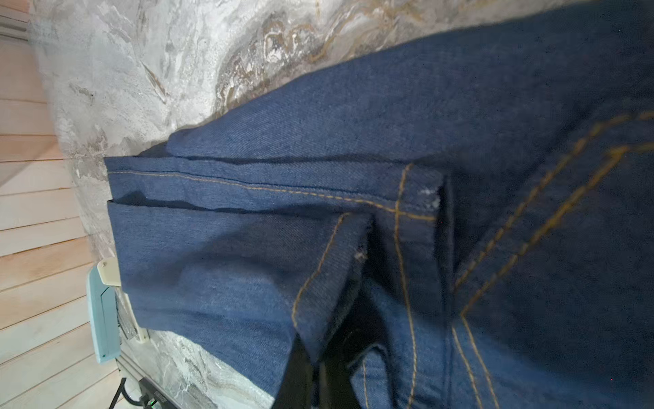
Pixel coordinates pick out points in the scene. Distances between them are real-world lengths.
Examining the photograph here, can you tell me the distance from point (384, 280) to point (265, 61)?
0.138 metres

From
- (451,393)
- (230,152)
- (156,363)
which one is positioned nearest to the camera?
(451,393)

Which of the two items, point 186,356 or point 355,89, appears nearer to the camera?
point 355,89

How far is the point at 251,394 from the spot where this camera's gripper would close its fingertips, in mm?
206

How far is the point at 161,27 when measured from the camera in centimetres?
20.0

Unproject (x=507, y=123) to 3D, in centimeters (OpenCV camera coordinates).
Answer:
(6.5, -2.4, 7.7)

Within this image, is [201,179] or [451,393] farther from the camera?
[201,179]

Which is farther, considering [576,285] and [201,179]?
[201,179]

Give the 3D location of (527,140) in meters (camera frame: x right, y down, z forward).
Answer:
(0.070, -0.019, 0.075)

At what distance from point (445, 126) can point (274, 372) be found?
172 millimetres

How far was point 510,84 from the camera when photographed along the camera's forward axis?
0.247 ft

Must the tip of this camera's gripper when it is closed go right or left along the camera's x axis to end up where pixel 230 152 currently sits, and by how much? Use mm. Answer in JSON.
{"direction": "left", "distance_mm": 58}

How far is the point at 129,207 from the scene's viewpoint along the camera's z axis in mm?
242

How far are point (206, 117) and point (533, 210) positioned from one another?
208 mm

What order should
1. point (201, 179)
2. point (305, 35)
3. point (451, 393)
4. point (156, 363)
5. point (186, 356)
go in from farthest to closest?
point (156, 363)
point (186, 356)
point (201, 179)
point (305, 35)
point (451, 393)

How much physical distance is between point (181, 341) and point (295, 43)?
0.363 metres

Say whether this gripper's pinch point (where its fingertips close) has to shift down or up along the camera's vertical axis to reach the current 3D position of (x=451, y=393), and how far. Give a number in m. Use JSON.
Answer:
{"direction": "down", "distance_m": 0.031}

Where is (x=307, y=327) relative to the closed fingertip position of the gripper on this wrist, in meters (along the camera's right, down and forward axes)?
(-0.003, -0.010, -0.017)

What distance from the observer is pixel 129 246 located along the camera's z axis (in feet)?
0.840

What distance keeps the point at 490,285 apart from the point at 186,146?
211mm

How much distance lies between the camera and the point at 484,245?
0.288 ft

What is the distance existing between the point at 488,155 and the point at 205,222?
0.589 ft

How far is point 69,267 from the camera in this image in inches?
22.06

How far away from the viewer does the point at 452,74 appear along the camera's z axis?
0.084 meters

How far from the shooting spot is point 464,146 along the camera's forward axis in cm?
8.4

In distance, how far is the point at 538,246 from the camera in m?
0.078

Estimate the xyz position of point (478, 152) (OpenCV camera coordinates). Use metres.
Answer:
(0.059, -0.017, 0.082)
